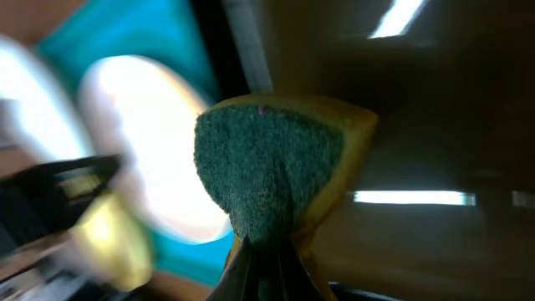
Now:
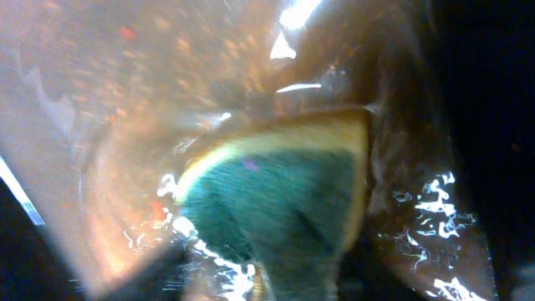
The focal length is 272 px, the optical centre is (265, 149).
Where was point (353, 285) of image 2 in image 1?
on the gripper
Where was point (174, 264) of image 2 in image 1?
on the gripper
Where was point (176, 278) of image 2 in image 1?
on the gripper
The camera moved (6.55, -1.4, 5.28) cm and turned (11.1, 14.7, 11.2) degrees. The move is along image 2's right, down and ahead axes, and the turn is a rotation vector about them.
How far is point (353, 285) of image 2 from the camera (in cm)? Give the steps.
Match in image 1: it moves with the camera, so can't triangulate
Depth ≈ 8.6 cm
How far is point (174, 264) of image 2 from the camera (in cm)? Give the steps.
Match in image 1: it moves with the camera, so can't triangulate
Depth ≈ 8.2 cm
